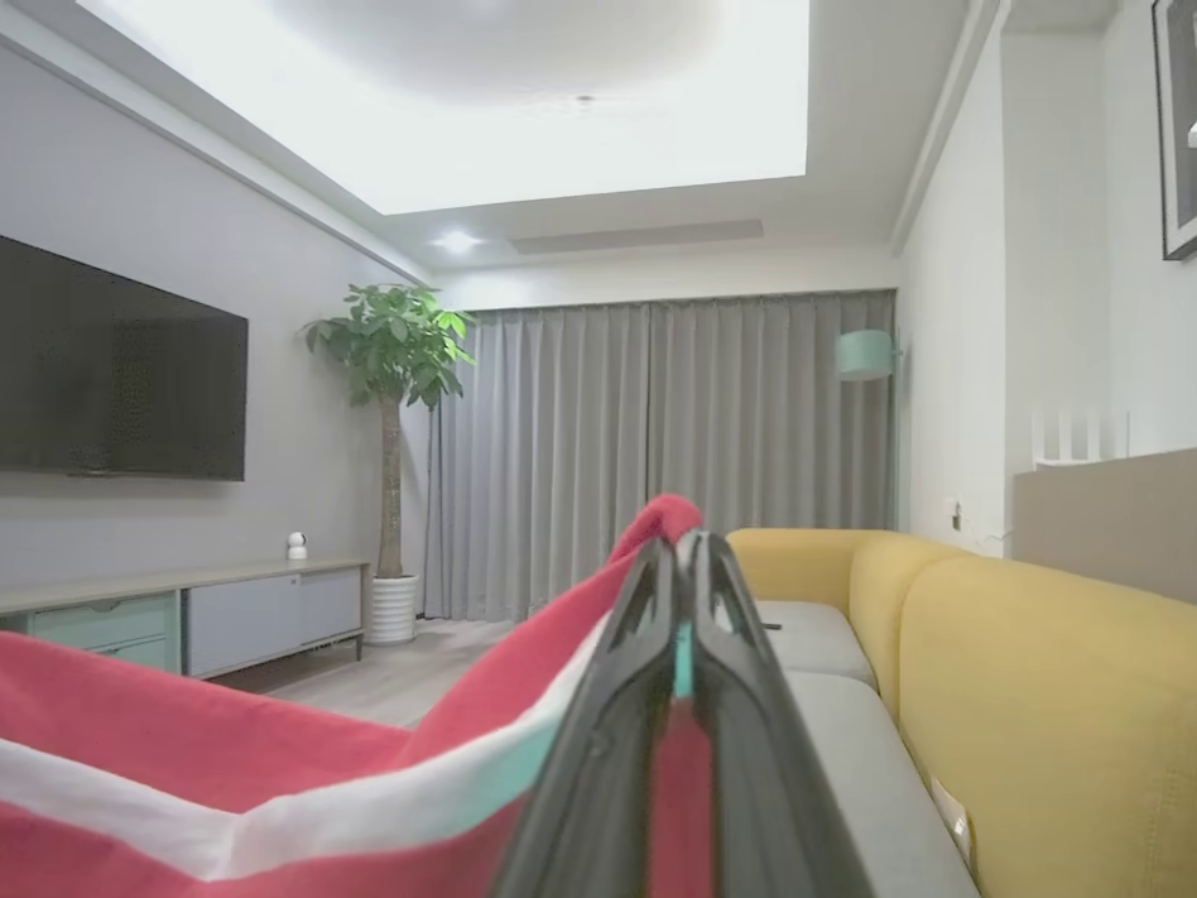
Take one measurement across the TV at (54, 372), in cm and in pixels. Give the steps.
Actual span ≈ 71.1 cm
Edge pixels: (50, 473), (60, 257)
Apparent span = sqrt((60 - 50)^2 + (473 - 257)^2) = 216 px
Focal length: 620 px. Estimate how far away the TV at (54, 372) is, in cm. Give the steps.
Depth = focal length * actual span / apparent span = 620 * 71.1 / 216 = 204.1 cm
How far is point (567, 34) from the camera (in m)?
2.120
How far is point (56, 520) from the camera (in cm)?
203.6
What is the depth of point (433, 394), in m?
3.496
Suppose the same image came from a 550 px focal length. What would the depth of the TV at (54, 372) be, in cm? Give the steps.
Depth = focal length * actual span / apparent span = 550 * 71.1 / 216 = 181.0 cm
